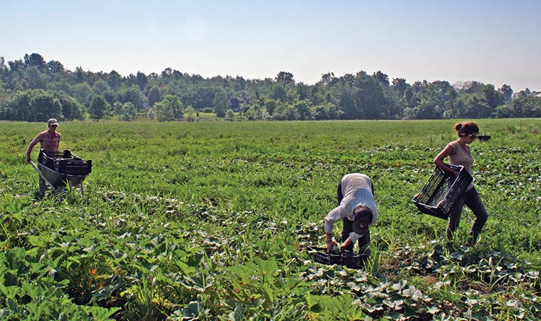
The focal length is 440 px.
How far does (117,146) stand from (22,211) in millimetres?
16447

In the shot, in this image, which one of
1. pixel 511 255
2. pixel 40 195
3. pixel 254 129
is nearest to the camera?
pixel 511 255

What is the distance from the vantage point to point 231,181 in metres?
10.8

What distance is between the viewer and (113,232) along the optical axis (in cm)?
516

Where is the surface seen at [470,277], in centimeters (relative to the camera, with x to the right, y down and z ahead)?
(225, 131, 494)

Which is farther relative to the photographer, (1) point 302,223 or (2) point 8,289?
(1) point 302,223

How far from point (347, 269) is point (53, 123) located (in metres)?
6.85

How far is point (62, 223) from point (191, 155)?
11.6 m

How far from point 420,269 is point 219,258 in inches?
93.6

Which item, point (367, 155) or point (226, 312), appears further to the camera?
point (367, 155)

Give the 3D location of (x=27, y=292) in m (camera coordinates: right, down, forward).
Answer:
(-1.88, 1.02, 3.39)

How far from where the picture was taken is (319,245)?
6.00 meters

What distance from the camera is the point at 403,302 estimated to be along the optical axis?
3.94 metres

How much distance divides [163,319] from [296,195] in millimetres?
5407

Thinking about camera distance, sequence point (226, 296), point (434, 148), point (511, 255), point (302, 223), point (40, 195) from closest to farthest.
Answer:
point (226, 296)
point (511, 255)
point (302, 223)
point (40, 195)
point (434, 148)

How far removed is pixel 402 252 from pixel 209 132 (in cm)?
3094

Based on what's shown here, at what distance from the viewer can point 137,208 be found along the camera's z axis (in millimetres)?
7289

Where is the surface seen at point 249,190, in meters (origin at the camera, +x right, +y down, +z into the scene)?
(-0.46, 0.65, 9.64)

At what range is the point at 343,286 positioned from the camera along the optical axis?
4383 millimetres

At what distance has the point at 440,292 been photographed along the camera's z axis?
4109 mm

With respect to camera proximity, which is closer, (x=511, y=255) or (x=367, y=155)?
(x=511, y=255)

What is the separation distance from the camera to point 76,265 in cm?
421

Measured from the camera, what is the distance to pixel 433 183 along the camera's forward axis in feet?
19.8
